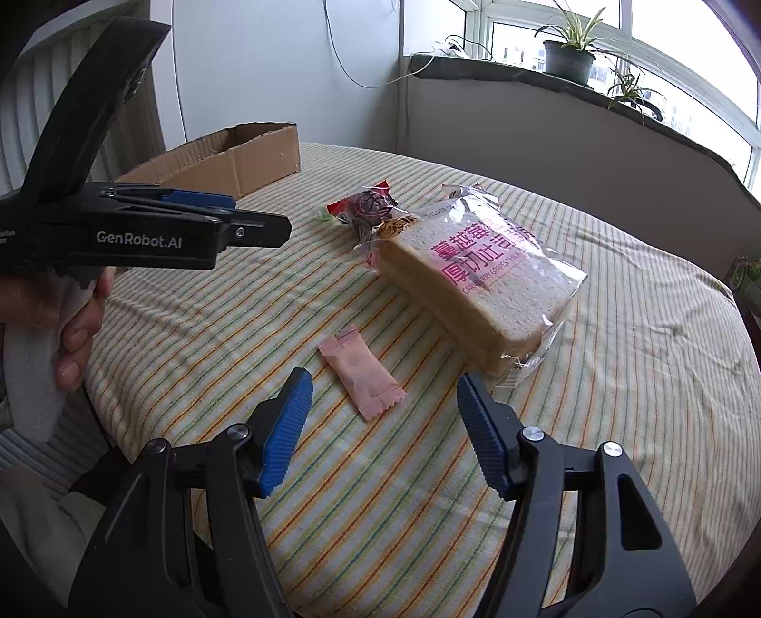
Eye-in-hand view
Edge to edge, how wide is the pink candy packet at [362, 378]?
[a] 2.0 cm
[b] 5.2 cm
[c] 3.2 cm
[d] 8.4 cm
[a]
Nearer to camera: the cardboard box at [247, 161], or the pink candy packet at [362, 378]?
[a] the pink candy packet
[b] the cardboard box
[a]
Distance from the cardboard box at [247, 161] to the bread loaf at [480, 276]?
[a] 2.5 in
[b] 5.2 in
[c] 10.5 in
[c]
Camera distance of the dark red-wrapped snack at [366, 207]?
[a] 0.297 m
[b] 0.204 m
[b]
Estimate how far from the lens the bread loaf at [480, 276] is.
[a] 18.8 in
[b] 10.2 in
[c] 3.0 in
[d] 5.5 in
[d]
